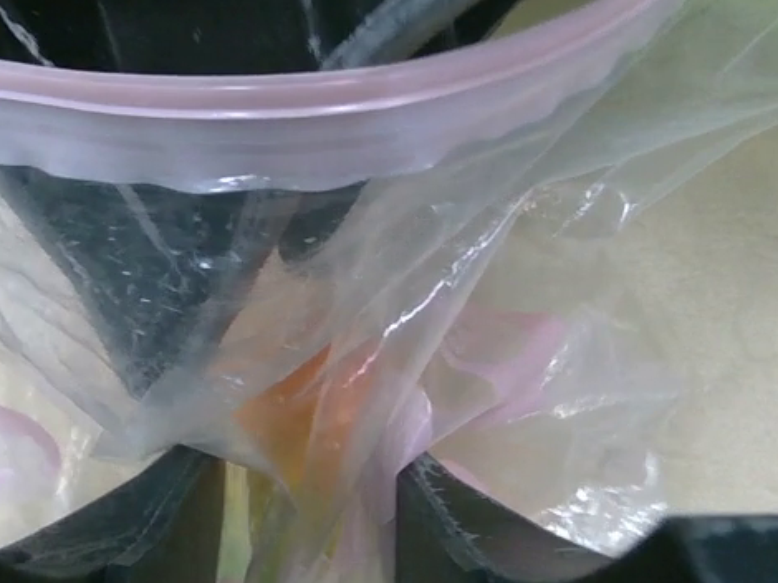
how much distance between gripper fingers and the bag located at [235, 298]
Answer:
Around 1.8 inches to the bag.
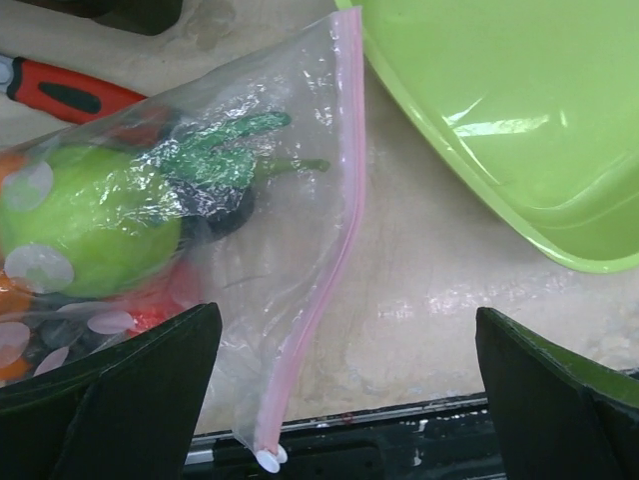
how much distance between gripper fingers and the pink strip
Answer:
Around 5.7 inches to the pink strip.
